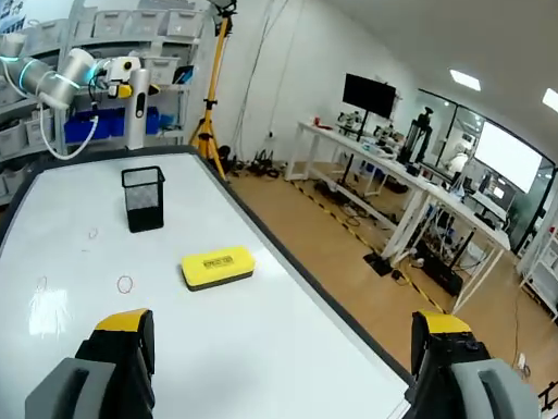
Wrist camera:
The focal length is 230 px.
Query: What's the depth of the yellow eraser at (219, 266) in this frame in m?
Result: 0.32 metres.
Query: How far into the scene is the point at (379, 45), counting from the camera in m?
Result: 3.07 metres.
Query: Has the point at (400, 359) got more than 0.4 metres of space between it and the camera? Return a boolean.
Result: True
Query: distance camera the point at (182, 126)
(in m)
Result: 1.86 metres.
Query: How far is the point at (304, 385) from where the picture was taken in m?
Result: 0.21 metres.
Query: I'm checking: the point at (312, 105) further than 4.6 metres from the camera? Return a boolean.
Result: False
